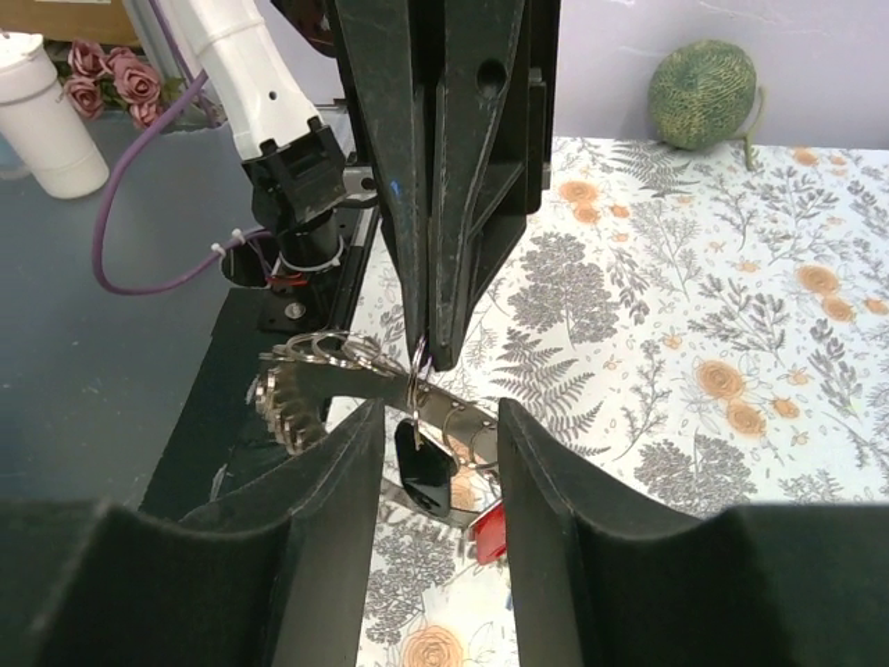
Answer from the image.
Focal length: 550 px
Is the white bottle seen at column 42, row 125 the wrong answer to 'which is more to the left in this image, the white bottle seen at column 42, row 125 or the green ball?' No.
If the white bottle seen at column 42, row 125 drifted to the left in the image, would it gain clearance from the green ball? Yes.
